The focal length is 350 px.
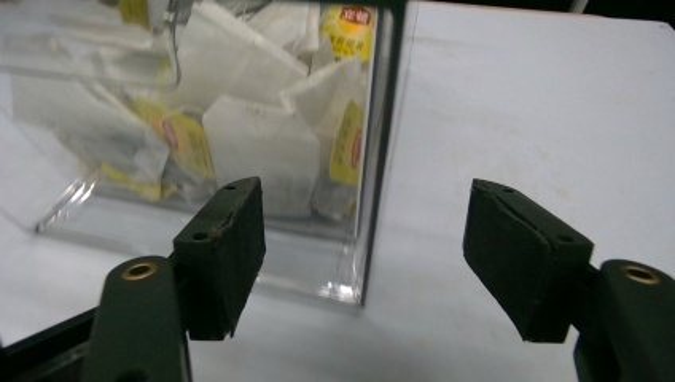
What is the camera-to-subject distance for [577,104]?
0.222 metres

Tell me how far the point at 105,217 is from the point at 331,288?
4.42 inches

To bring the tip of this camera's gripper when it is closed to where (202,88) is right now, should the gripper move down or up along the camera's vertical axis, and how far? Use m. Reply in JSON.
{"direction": "up", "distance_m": 0.040}

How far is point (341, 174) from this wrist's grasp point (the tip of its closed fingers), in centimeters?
1.9

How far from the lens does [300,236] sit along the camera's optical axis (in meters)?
0.154

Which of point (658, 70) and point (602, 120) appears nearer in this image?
point (602, 120)

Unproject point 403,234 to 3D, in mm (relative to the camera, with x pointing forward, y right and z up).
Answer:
(156, 30, -20)

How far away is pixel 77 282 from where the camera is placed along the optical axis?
0.140 m

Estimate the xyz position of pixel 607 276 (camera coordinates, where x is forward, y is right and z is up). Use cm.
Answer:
(6.0, 4.8, -1.5)

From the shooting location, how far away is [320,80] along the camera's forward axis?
0.111 m

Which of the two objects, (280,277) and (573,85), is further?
(573,85)

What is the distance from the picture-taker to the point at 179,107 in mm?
117

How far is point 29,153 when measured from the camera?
19.0cm

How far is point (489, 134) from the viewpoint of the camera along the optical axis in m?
0.202

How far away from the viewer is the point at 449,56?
265mm

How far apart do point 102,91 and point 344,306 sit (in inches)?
4.60

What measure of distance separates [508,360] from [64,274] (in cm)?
17.7

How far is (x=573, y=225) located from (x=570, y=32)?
22.2cm

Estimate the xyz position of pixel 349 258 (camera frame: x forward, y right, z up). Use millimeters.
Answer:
(147, 5, -29)

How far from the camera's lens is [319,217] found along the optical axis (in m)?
0.144

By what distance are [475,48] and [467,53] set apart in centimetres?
1.2

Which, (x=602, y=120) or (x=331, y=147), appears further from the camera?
(x=602, y=120)

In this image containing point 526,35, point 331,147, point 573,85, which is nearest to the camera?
point 331,147

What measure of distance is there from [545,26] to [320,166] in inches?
11.63

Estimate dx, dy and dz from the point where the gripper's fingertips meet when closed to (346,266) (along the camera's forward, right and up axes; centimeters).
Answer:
(3.2, -0.5, -2.5)

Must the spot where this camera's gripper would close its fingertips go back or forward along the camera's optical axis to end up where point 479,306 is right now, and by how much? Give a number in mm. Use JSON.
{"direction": "forward", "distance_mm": 21}

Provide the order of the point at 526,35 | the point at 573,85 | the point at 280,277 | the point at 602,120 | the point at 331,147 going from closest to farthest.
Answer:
the point at 331,147 → the point at 280,277 → the point at 602,120 → the point at 573,85 → the point at 526,35
